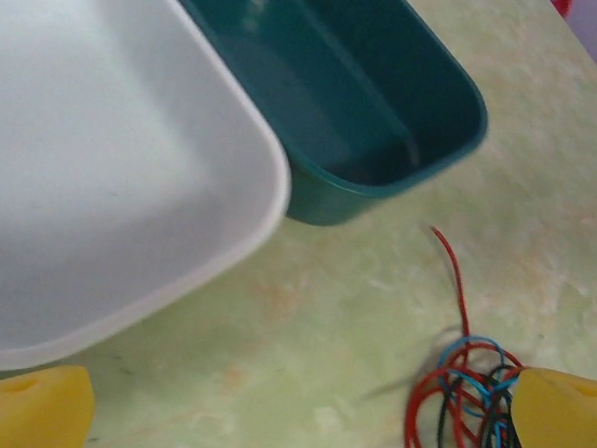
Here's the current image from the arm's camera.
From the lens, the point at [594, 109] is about 48.1 centimetres away.
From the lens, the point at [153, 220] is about 23.0 centimetres away.
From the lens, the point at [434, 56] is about 29.9 centimetres away.
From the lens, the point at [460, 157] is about 25.1 centimetres away.
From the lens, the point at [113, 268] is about 21.2 centimetres away.
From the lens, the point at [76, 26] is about 26.7 centimetres away.
